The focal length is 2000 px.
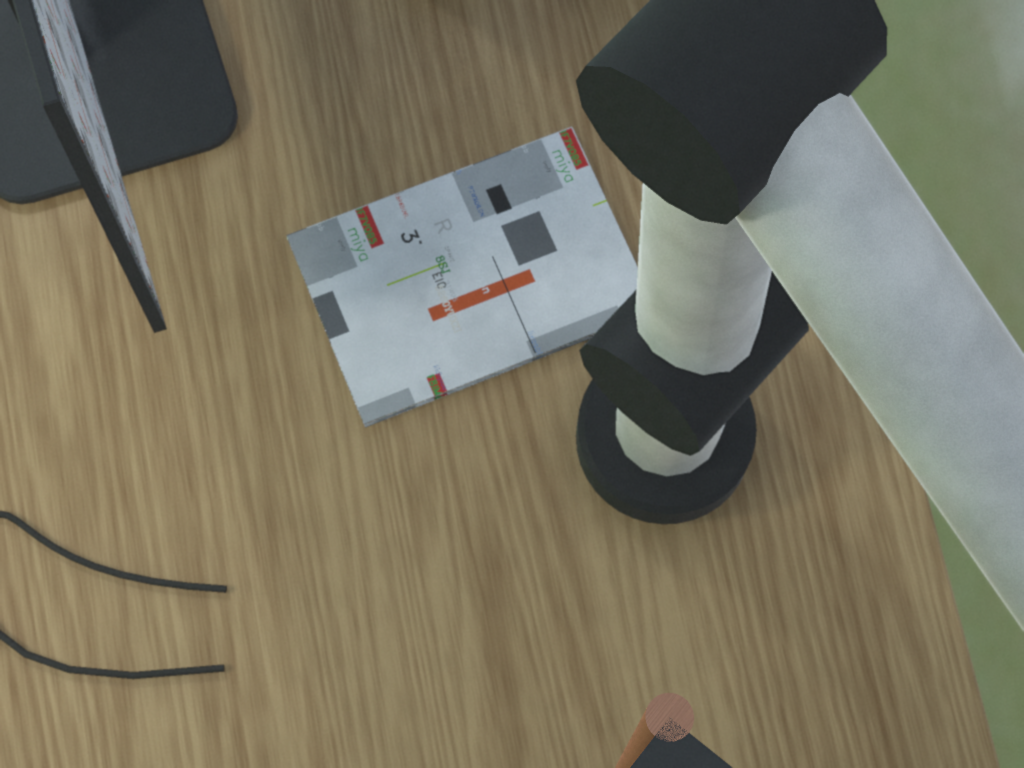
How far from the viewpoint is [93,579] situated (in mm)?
1233

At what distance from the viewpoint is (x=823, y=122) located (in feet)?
2.533

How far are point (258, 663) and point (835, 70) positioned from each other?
1.981ft

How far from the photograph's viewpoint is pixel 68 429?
4.139 feet

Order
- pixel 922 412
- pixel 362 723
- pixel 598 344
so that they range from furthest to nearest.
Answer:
pixel 362 723
pixel 598 344
pixel 922 412

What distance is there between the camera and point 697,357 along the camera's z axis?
1009 mm

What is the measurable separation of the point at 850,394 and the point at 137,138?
49.2 centimetres

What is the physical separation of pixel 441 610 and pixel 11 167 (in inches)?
15.93

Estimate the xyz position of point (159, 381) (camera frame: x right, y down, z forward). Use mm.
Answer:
(-224, -2, 1272)

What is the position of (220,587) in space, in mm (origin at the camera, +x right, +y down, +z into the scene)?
(-179, 125, 1228)

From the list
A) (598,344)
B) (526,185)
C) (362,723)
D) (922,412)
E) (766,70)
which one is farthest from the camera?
(526,185)

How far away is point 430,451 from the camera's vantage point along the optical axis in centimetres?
126.0

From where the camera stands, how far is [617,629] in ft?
4.029

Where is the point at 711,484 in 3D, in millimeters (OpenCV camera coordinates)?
(122, 61, 1220)

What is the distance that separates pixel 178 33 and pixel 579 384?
359 millimetres

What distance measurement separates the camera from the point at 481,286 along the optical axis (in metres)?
1.284

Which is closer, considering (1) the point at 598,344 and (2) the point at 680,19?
(2) the point at 680,19

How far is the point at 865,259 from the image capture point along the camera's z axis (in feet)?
2.569

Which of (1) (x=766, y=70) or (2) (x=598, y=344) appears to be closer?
(1) (x=766, y=70)

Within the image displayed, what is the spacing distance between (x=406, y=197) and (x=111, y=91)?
0.687ft

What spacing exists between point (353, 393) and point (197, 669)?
196mm

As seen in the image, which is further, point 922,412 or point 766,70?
point 922,412

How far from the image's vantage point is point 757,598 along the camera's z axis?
123.5 cm
